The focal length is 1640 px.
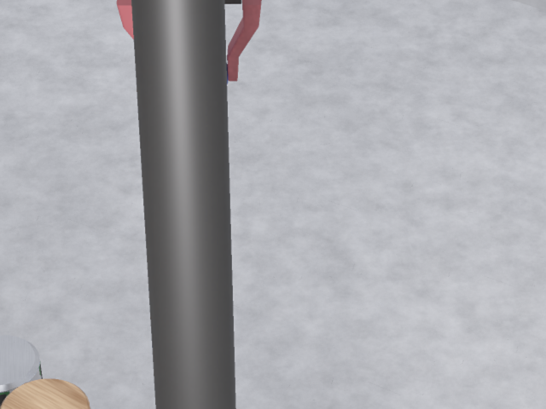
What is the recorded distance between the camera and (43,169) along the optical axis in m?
3.381

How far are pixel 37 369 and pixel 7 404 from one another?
78mm

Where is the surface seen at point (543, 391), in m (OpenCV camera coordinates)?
(0.473, 0.327, 2.871)

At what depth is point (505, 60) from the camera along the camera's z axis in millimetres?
3688

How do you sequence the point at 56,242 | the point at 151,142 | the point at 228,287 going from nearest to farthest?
the point at 151,142 < the point at 228,287 < the point at 56,242

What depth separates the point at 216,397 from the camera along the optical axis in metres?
0.975

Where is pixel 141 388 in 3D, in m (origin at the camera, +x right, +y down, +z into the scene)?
(-0.231, 0.322, 2.883)

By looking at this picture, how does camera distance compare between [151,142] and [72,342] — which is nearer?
[151,142]

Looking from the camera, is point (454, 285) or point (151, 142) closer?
point (151, 142)

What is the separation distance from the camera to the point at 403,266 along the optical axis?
10.287ft

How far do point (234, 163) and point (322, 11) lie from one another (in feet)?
2.035

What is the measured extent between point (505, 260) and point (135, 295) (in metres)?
0.709

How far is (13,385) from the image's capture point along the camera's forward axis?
57.58 inches

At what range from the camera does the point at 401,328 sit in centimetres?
299.9

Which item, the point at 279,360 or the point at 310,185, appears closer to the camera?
the point at 279,360

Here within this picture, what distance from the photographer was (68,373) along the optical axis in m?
2.912

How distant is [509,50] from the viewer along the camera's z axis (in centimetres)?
371.8

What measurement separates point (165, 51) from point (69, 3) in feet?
10.127

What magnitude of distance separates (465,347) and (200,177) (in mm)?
2118

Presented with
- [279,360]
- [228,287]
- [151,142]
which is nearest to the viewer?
[151,142]

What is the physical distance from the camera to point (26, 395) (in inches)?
55.75

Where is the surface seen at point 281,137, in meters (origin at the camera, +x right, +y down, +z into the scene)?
(0.019, -0.141, 3.462)

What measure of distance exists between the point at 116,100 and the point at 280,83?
362 mm
